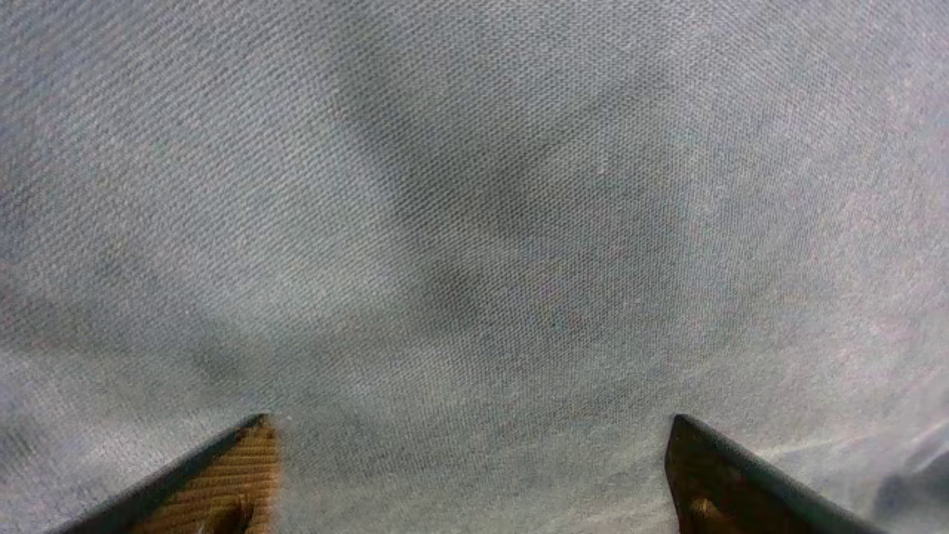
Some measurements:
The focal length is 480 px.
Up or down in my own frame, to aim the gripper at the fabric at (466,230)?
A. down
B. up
B

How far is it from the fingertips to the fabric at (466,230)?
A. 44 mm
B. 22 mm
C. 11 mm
A

